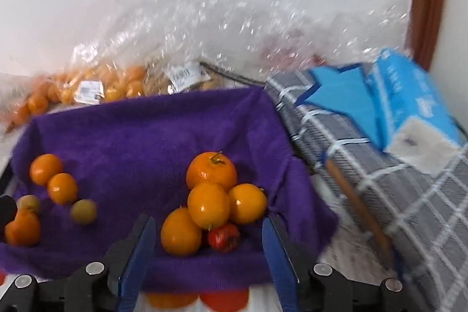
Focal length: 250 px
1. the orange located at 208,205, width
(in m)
0.031 m
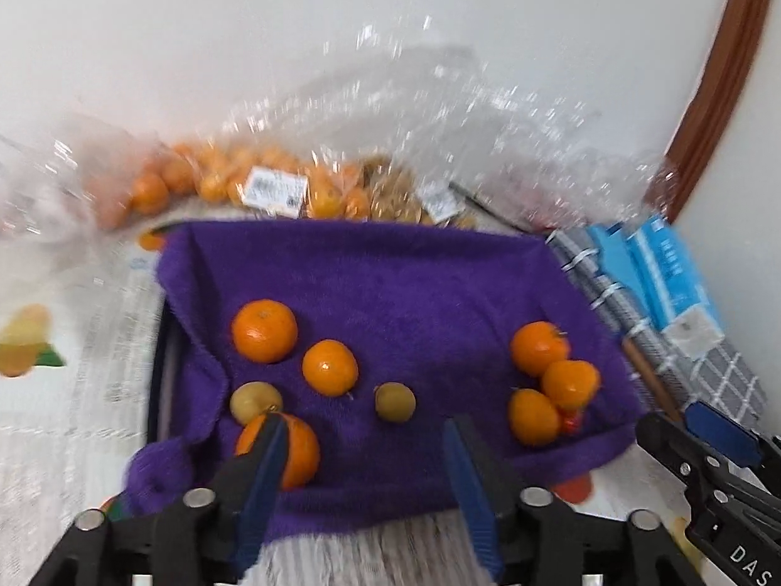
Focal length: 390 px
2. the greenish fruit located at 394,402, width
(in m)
0.024 m
